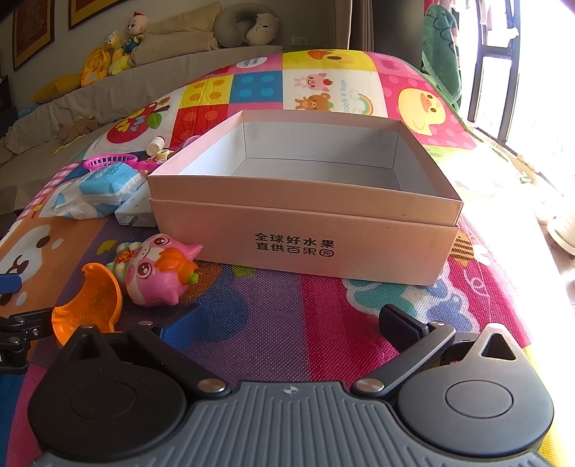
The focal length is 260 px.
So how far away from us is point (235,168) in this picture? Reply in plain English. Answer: Approximately 312mm.
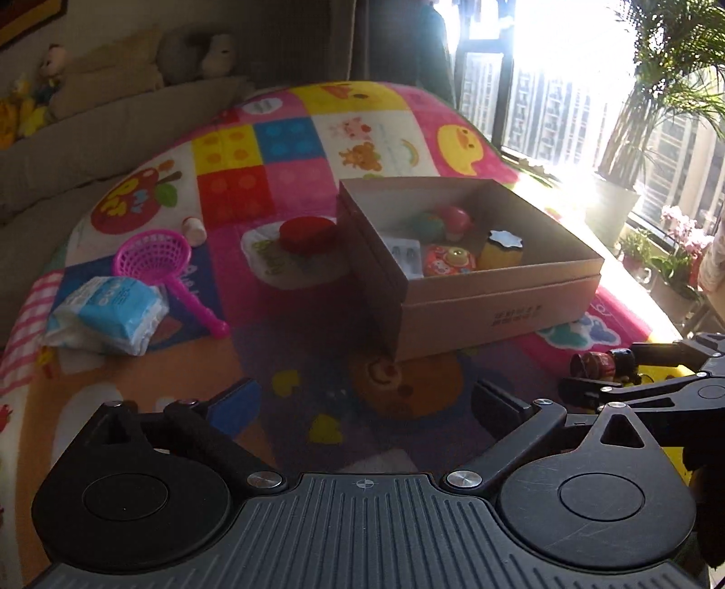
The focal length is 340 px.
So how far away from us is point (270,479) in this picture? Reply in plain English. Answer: Approximately 62mm.
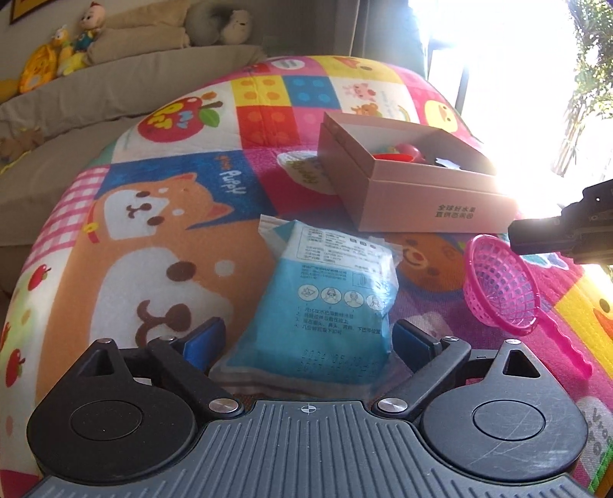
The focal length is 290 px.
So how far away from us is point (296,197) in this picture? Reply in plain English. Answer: Approximately 299mm.
